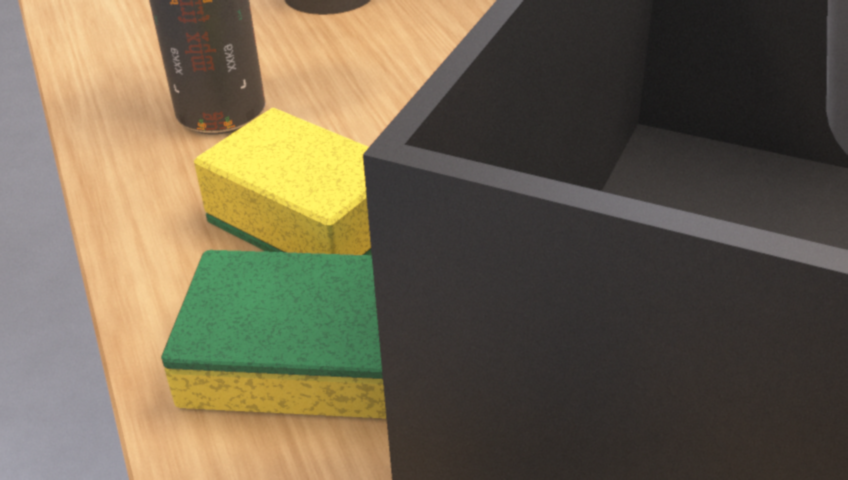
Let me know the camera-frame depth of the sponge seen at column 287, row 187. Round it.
47 centimetres

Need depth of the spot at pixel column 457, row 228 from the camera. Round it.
27 centimetres

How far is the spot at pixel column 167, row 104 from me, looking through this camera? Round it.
61 centimetres

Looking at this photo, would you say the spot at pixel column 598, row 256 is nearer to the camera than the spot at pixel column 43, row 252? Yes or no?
yes

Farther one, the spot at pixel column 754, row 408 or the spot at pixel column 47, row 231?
the spot at pixel column 47, row 231

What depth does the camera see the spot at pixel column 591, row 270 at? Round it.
26 centimetres

